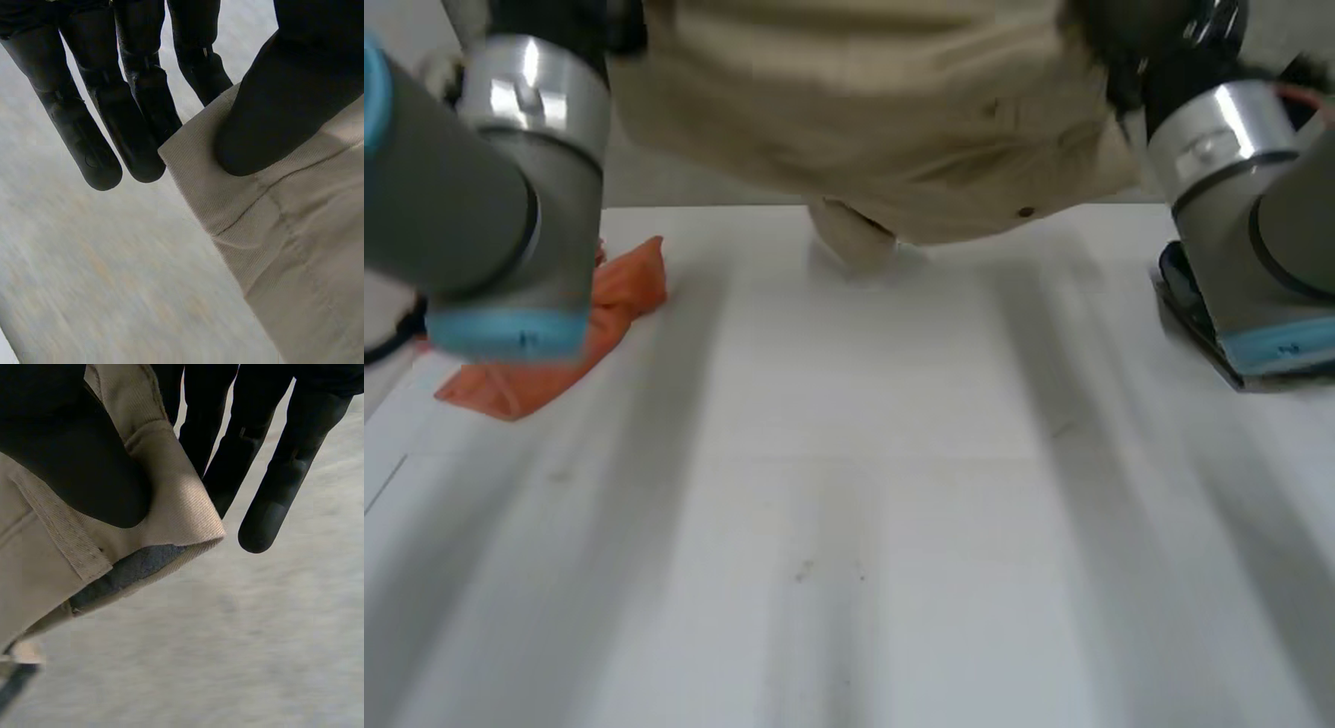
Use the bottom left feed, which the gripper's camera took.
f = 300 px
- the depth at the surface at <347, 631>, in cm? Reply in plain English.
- From where the picture was taken, the surface at <347, 631> is about 60.5 cm away.
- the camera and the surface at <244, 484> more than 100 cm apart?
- No
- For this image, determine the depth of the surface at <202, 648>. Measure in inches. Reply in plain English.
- The z-distance from the camera to the surface at <202, 648> is 21.7 in.
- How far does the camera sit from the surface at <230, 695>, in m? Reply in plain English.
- The depth of the surface at <230, 695> is 0.540 m.
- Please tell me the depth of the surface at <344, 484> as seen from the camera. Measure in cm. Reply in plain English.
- The surface at <344, 484> sits 68.0 cm from the camera.
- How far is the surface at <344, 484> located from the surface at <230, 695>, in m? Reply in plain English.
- The distance from the surface at <344, 484> to the surface at <230, 695> is 0.508 m.
